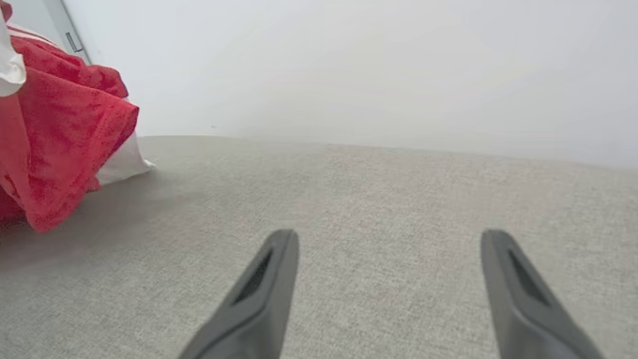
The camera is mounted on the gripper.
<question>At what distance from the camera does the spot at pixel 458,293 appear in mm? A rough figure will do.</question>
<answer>230 mm</answer>
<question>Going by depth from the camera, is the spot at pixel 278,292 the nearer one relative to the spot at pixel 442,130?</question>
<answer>Yep</answer>
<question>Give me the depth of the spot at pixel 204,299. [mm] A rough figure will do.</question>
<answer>272 mm</answer>
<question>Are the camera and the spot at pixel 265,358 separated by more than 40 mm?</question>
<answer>Yep</answer>
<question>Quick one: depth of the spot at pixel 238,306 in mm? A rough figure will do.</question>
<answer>85 mm</answer>
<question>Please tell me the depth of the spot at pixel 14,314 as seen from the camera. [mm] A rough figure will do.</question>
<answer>304 mm</answer>
